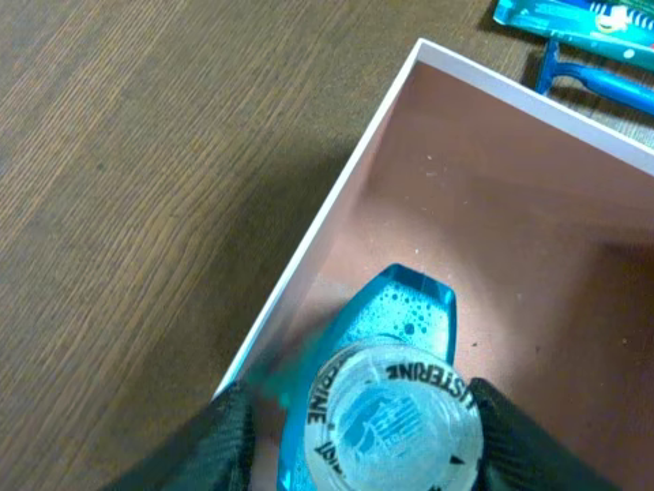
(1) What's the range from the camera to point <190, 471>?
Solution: ~6.3 centimeters
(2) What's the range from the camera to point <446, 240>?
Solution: ~26.0 centimeters
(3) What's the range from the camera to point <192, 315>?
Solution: ~25.7 centimeters
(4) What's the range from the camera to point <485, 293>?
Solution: ~25.3 centimeters
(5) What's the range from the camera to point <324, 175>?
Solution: ~27.2 centimeters
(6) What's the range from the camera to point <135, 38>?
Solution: ~29.6 centimeters
